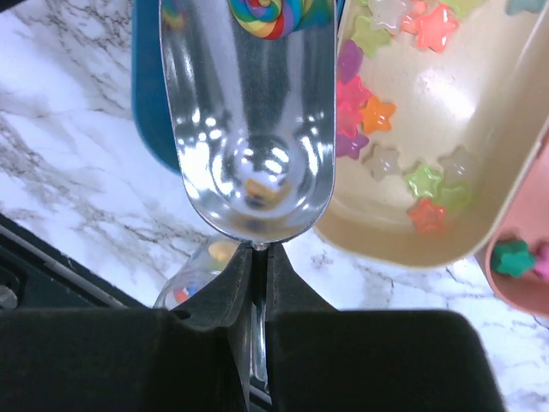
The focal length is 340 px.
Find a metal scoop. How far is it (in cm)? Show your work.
Position in the image: (250, 129)
Opposite edges: (171, 122), (334, 122)
Apparent span = 334 − 171 = 163 px
Physical span ≈ 5.9 cm
Depth = focal length × physical span ÷ apparent span = 340 × 5.9 ÷ 163 = 12.3 cm
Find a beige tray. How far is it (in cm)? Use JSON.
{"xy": [429, 95], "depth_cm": 18.6}
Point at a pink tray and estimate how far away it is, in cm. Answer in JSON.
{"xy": [502, 284], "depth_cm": 19.4}
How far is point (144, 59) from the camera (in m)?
0.181
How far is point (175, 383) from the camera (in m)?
0.032
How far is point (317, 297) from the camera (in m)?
0.088
